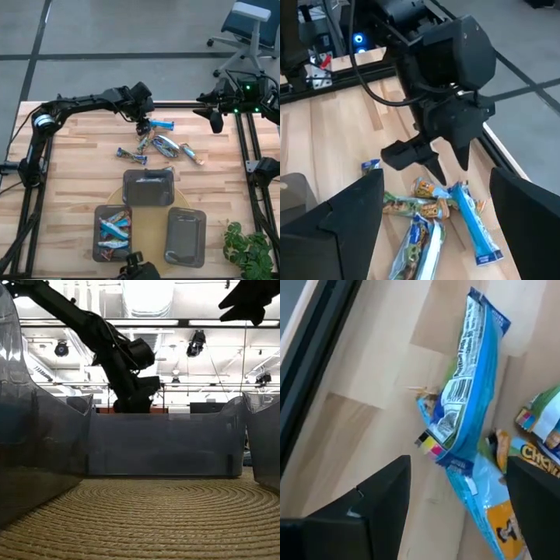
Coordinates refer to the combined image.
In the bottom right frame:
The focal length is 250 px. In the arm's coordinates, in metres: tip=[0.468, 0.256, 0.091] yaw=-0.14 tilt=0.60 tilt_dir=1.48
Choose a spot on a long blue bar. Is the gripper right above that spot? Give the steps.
Long blue bar: pixel (469, 389)
Going straight down, the gripper lands at: (456, 470)
Error right in the picture ≈ 0.007 m
Error up in the picture ≈ 0.042 m
Picture right, in the arm's axes = (cos(yaw), sin(yaw)) = (cos(-0.14), sin(-0.14)) = (0.990, -0.140)
Picture up, in the arm's axes = (-sin(yaw), cos(yaw)) = (0.140, 0.990)
Move = error right × picture right + error up × picture up = 0.007 × (0.990, -0.140) + 0.042 × (0.140, 0.990) = (0.013, 0.041) m
New position = tip + move = (0.468, 0.256) + (0.013, 0.041) = (0.481, 0.297) m
Distance to move = √(0.013² + 0.041²) = 0.043 m
Lined up (within 0.02 m)? 0.043 ≥ 0.02, so no
